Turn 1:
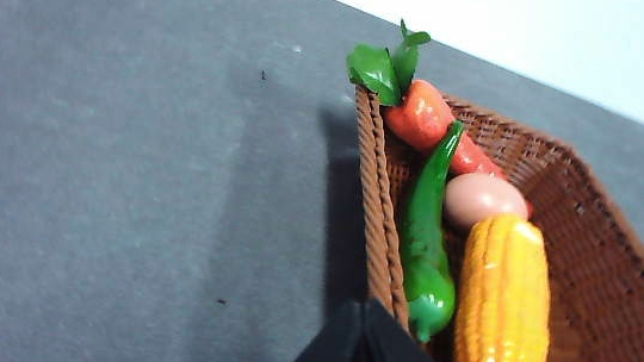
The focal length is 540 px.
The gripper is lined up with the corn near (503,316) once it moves 0.064 m right and 0.075 m down.
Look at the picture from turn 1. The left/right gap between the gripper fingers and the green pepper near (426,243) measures 0.034 m right.
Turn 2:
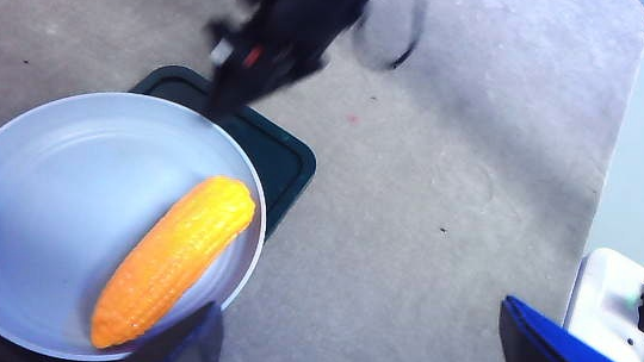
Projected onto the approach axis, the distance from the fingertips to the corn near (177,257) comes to 0.216 m.
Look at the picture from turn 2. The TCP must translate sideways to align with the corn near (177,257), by 0.125 m left.
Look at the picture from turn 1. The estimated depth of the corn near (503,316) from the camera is 0.252 m.
